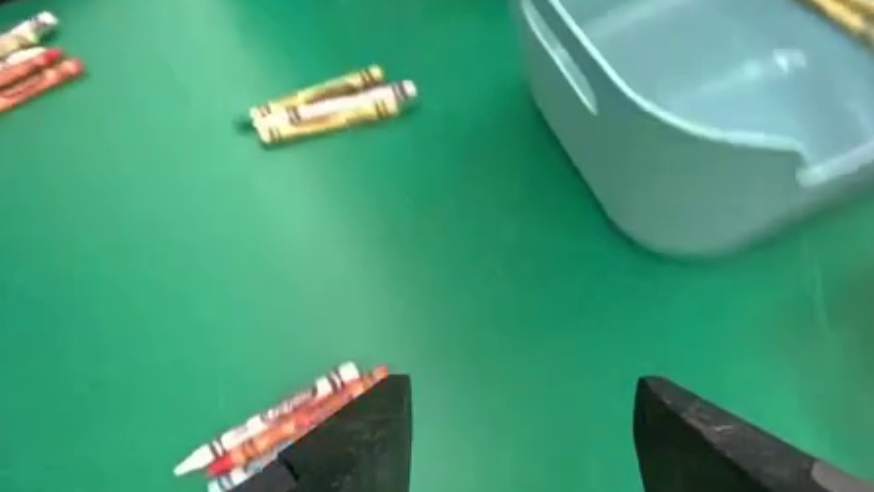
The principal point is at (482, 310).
Position of the red crayon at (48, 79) w.r.t. the fingertips, camera axes x right, y down, z forward, in cm.

-27.9, -15.6, 28.4

